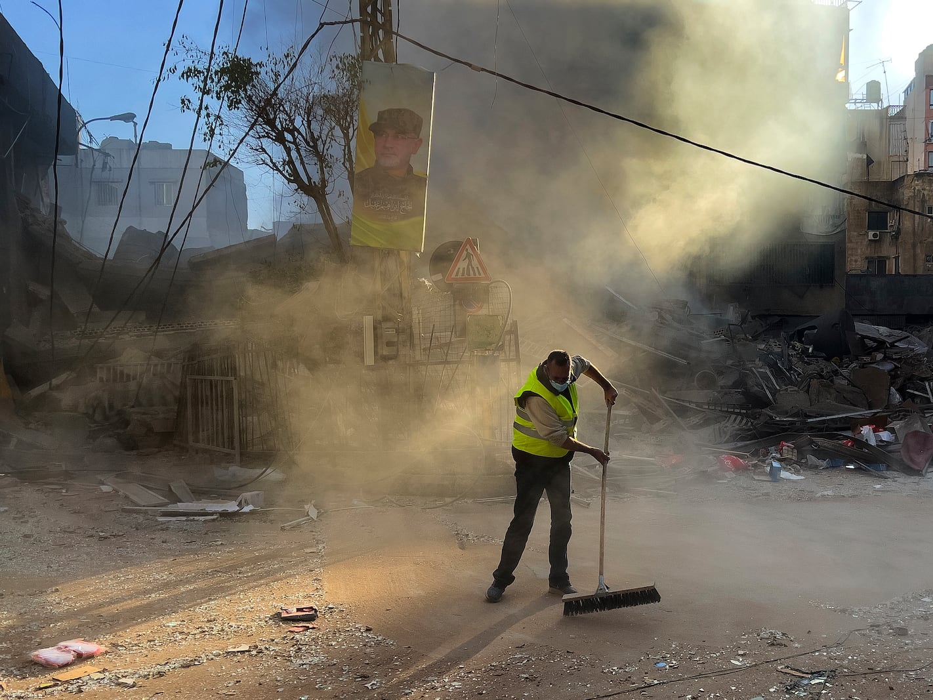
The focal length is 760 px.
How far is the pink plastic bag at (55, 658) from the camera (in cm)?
358.4
